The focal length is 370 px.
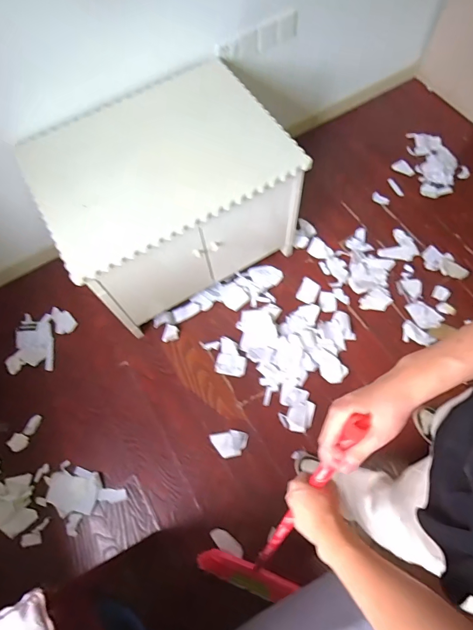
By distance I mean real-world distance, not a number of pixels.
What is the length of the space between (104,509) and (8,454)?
42.5cm

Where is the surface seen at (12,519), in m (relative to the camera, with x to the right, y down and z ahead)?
(-0.770, 0.706, 1.278)

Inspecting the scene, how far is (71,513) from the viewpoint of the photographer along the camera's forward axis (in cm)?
127.8

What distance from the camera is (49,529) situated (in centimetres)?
126.5

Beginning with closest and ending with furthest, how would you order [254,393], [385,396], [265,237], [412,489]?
[385,396] < [412,489] < [254,393] < [265,237]

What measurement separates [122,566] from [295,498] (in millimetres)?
835

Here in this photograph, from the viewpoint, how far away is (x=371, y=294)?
1.516m

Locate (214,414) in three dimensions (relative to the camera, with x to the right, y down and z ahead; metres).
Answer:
(-0.081, 0.369, 1.379)

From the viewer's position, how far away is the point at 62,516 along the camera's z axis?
4.175ft

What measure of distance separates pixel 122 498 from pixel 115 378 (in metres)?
0.431

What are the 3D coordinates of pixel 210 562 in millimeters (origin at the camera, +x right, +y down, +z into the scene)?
(-82, 773, 1160)

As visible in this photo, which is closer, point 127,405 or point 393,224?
point 127,405

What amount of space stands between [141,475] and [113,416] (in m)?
0.238

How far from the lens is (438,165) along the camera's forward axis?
176.5 cm

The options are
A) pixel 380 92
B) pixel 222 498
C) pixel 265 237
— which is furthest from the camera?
pixel 380 92

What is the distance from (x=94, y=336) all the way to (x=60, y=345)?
143mm

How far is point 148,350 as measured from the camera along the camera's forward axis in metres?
1.478

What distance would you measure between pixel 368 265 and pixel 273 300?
1.423 feet

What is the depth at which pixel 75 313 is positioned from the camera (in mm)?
1571

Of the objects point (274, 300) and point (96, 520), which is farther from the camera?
point (274, 300)

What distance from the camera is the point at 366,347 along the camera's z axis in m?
1.436

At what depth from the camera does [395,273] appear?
1550 mm
